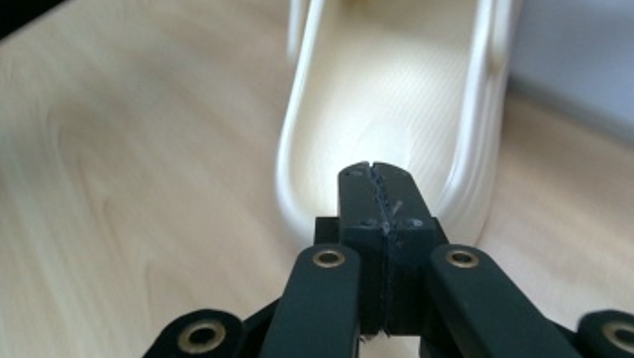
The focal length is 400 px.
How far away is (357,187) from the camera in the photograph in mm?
104

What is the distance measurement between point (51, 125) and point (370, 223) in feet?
0.96

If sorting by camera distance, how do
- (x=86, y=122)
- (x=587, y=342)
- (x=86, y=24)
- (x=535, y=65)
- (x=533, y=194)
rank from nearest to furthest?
1. (x=587, y=342)
2. (x=533, y=194)
3. (x=535, y=65)
4. (x=86, y=122)
5. (x=86, y=24)

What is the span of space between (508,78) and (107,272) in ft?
0.76

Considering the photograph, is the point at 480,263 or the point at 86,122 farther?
the point at 86,122

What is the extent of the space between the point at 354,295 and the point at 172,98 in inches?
9.62

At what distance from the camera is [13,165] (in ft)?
0.91

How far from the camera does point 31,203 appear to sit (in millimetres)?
253

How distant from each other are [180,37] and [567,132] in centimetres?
27.6

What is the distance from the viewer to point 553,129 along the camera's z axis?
18.7 centimetres

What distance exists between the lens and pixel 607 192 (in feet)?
0.54

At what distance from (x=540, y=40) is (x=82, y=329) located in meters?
0.28

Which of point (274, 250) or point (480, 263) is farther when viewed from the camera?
point (274, 250)

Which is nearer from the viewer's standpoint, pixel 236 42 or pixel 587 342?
pixel 587 342

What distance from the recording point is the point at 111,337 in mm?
190

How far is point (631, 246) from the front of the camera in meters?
0.15

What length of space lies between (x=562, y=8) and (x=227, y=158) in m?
0.21

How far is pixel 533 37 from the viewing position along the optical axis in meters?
0.21

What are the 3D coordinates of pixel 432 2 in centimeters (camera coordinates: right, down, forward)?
(6.2, -9.5, 20.7)

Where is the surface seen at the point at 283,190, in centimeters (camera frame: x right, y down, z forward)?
(-1.6, 0.6, 19.2)

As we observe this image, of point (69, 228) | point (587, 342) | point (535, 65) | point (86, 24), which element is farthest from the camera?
point (86, 24)

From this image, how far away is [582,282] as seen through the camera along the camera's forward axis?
5.84 inches

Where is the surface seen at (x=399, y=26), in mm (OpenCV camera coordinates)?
(45, -83, 210)
